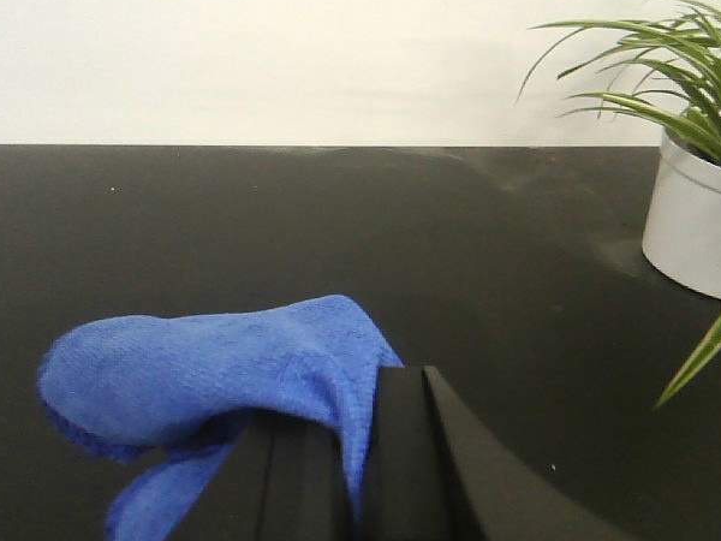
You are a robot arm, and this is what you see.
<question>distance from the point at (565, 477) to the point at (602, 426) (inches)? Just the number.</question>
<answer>2.4</answer>
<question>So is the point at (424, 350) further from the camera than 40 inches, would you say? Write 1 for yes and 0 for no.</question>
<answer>0</answer>
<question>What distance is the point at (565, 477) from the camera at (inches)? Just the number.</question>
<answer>15.4</answer>
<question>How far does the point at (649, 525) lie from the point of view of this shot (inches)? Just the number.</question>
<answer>14.5</answer>
